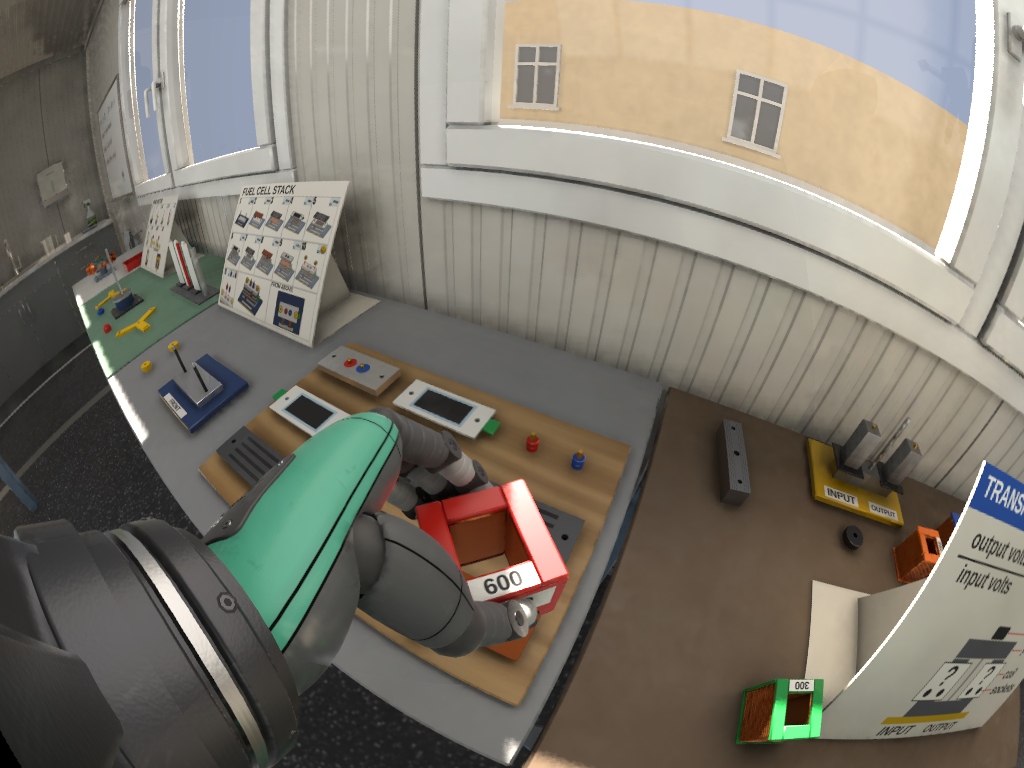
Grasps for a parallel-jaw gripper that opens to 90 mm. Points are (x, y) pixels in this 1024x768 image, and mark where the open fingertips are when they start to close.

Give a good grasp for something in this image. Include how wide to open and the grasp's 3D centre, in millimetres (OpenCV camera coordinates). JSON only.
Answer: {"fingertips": [[839, 525], [859, 556]], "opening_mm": 57, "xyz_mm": [458, 212, 349]}

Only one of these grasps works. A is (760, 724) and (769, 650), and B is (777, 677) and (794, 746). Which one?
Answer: B

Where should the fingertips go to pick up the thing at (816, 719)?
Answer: [[773, 752], [782, 675]]

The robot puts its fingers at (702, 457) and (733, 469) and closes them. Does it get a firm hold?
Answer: No

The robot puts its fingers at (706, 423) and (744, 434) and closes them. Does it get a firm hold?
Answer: No

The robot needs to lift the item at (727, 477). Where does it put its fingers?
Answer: [[707, 470], [750, 476]]

